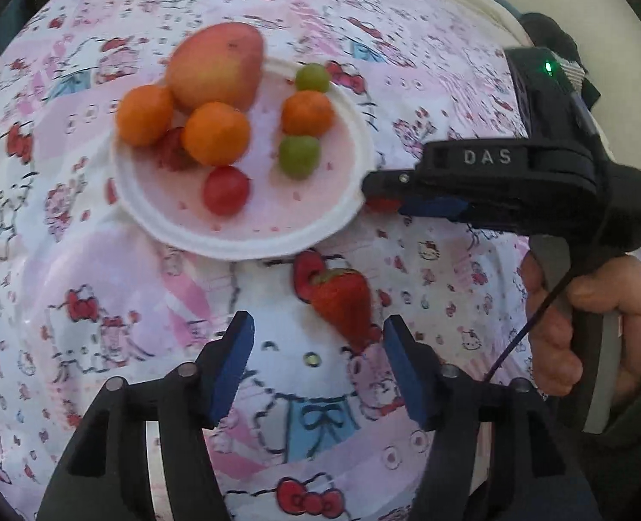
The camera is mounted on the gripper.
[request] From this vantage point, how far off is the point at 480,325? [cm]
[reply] 18.8 cm.
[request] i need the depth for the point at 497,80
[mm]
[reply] 364 mm.
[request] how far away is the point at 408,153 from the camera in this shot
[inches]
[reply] 9.0 in.
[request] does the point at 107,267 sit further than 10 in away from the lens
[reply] No.
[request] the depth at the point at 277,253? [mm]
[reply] 146 mm.
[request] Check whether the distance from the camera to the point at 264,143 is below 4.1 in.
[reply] No.
